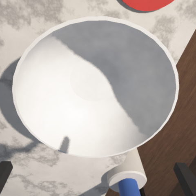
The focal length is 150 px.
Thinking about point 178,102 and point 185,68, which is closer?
point 185,68

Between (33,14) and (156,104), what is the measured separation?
0.190 meters

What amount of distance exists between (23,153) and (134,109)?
0.242 m

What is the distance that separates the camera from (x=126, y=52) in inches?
7.74

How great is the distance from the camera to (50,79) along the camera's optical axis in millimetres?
209

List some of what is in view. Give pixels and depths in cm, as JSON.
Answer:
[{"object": "bowl", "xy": [95, 87], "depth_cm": 23.5}]

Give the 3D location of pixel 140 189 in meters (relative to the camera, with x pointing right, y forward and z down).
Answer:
(0.453, 1.635, 0.966)

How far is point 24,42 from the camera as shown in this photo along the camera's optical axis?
0.198m

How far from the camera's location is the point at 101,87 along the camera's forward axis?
0.236m

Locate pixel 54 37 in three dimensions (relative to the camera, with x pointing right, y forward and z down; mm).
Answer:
(-44, 152, -60)

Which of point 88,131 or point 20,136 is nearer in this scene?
point 88,131

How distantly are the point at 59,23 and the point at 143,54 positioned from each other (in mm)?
109

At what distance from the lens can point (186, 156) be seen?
5.061 feet

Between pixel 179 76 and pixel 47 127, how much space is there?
1.069m

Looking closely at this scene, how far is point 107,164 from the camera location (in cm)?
34.6

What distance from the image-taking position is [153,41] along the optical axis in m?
0.144

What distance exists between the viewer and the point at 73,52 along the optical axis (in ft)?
0.654

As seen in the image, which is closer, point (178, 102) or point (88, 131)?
point (88, 131)
